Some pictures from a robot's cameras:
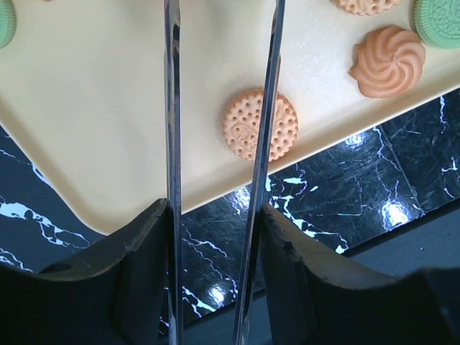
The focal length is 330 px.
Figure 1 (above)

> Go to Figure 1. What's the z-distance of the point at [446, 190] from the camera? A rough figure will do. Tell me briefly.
24 centimeters.
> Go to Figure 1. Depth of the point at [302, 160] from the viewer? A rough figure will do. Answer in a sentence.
The point at [302, 160] sits about 24 centimeters away.
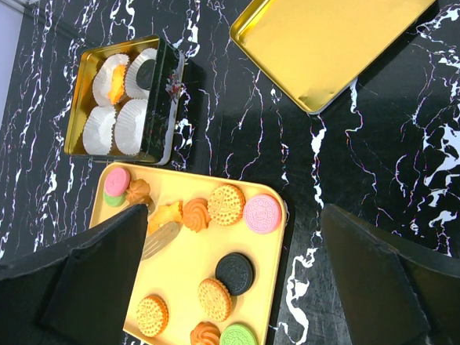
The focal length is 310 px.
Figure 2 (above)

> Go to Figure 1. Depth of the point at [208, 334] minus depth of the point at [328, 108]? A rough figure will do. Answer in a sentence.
The point at [208, 334] is farther by 10 centimeters.
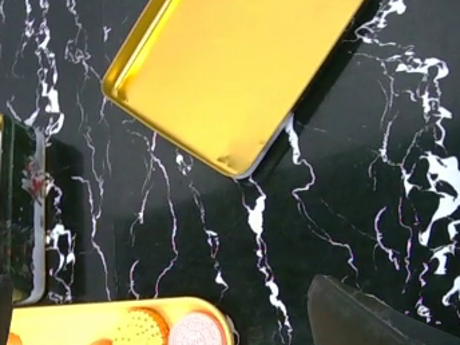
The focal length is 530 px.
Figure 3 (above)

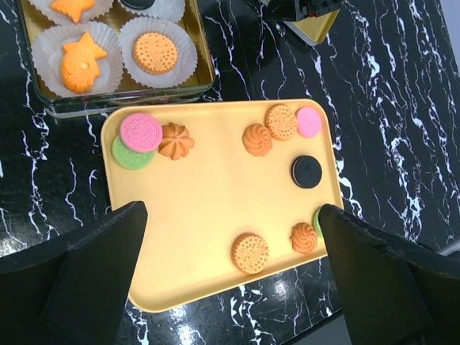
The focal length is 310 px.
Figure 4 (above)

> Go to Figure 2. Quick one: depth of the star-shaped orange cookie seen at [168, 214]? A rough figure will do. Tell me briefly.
Depth: 40 centimeters.
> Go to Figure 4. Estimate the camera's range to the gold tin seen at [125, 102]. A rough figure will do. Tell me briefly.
About 32 centimeters from the camera.
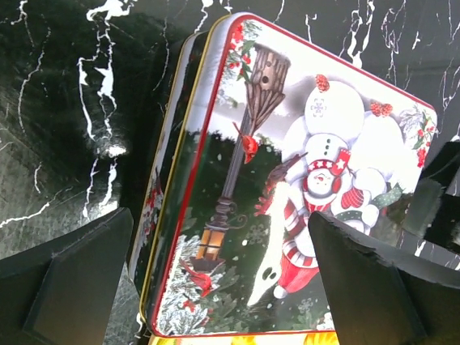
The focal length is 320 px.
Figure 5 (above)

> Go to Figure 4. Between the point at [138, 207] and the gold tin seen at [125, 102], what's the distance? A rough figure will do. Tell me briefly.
Best guess: 21 centimeters.
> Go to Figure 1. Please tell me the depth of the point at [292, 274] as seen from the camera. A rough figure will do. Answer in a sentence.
It's 9 centimeters away.
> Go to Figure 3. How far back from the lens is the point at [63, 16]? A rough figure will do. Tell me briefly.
Approximately 53 centimeters.
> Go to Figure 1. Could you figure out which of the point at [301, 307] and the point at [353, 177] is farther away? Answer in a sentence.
The more distant is the point at [353, 177].
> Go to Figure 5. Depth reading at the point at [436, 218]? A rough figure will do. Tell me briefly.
Estimated at 30 centimeters.
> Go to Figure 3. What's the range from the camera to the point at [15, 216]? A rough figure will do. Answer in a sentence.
Its depth is about 43 centimeters.
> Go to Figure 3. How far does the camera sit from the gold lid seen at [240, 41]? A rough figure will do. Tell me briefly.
43 centimeters or so.
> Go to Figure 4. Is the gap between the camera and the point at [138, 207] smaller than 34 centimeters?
yes
